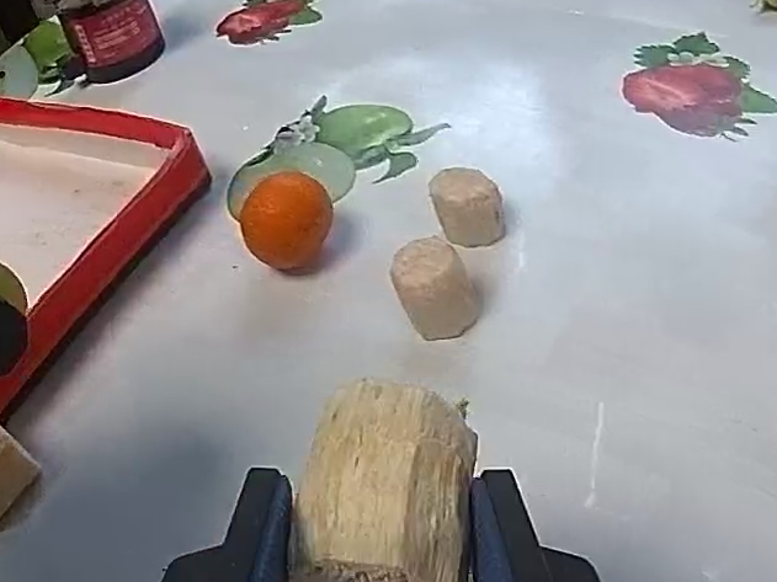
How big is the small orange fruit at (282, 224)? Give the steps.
Physical size ≈ 3.6 cm
Edge pixels: (263, 263), (307, 175)
Size in the image = √((307 − 263)² + (263 − 175)²) = 98 px
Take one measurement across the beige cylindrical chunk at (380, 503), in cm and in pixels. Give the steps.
Physical size ≈ 2.6 cm
Edge pixels: (296, 491), (465, 515)
Size in the image = √((465 − 296)² + (515 − 491)²) = 171 px
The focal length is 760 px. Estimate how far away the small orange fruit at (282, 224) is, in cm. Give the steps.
Distance = focal length × physical size ÷ size in the image = 760 × 3.6 ÷ 98 = 27.9 cm
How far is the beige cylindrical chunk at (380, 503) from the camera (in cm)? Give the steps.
Distance = focal length × physical size ÷ size in the image = 760 × 2.6 ÷ 171 = 11.6 cm
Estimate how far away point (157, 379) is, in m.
0.27
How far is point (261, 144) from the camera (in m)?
0.36
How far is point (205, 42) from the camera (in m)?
0.46
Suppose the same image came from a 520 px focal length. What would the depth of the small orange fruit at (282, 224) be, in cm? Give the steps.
Distance = focal length × physical size ÷ size in the image = 520 × 3.6 ÷ 98 = 19.1 cm
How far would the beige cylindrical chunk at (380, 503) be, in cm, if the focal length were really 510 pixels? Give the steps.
Distance = focal length × physical size ÷ size in the image = 510 × 2.6 ÷ 171 = 7.8 cm
